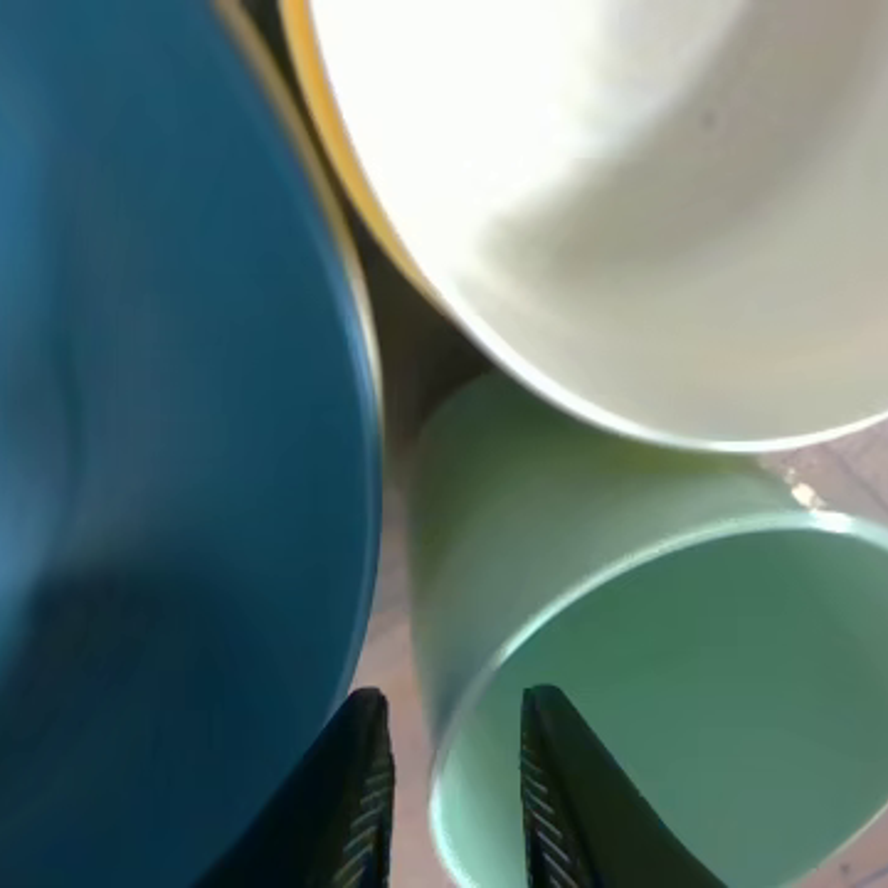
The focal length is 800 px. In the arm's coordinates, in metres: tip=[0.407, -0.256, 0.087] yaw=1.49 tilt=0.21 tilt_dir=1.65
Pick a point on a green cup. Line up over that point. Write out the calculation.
Green cup: at (738, 620)
Where the gripper would land: (378, 438)
Gap right in the image ~ 0.062 m
Gap up in the image ~ -0.022 m
Image right, in the arm's axes = (cos(yaw), sin(yaw)) = (cos(1.49), sin(1.49)) = (0.081, 0.997)
Image up, in the arm's axes = (-sin(yaw), cos(yaw)) = (-0.997, 0.081)
Move = gap right * image right + gap up * image up = 0.062 * (0.081, 0.997) + (-0.022) * (-0.997, 0.081) = (0.027, 0.060) m
Goal = tip + move = (0.407, -0.256) + (0.027, 0.060) = (0.434, -0.196) m
Length of the move = sqrt(0.027**2 + 0.060**2) = 0.066 m
Lined up to begin with (within 0.02 m)? 0.066 >= 0.02, so no
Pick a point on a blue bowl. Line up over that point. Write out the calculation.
Blue bowl: at (25, 410)
Where the gripper would land: (378, 438)
Gap right in the image ~ -0.062 m
Gap up in the image ~ 0.019 m
Image right, in the arm's axes = (cos(yaw), sin(yaw)) = (cos(1.49), sin(1.49)) = (0.081, 0.997)
Image up, in the arm's axes = (-sin(yaw), cos(yaw)) = (-0.997, 0.081)
Move = gap right * image right + gap up * image up = -0.062 * (0.081, 0.997) + 0.019 * (-0.997, 0.081) = (-0.024, -0.060) m
Goal = tip + move = (0.407, -0.256) + (-0.024, -0.060) = (0.383, -0.316) m
Length of the move = sqrt((-0.024)**2 + (-0.060)**2) = 0.065 m
Lined up to begin with (within 0.02 m)? 0.065 >= 0.02, so no
